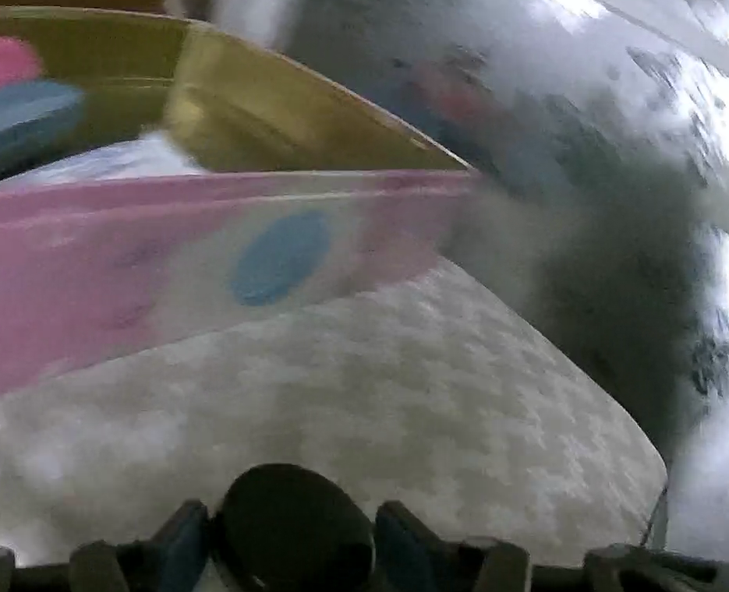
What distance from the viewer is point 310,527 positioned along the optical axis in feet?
0.487

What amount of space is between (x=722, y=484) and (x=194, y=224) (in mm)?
478

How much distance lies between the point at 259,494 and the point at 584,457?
0.177 m

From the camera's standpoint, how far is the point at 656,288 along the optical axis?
0.427 meters

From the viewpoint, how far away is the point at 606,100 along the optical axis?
0.413 metres

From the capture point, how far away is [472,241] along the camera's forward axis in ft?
1.684

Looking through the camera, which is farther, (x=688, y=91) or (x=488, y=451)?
(x=688, y=91)

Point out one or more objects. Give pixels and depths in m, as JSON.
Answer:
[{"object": "pink tin", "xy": [101, 265], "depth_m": 0.156}, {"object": "pale checked cover", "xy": [288, 392], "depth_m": 0.207}]

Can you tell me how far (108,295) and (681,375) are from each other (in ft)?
1.428

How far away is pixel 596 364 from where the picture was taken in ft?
1.544

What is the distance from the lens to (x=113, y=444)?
0.154m

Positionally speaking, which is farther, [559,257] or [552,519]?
[559,257]

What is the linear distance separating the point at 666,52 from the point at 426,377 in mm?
332

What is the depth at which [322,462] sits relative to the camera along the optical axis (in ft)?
0.607

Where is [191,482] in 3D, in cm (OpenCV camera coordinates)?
(-5.0, 5.4, 15.6)

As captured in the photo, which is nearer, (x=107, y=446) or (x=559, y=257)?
(x=107, y=446)

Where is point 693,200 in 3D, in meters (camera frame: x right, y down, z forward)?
(0.255, -0.081, 0.394)

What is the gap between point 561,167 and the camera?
449mm
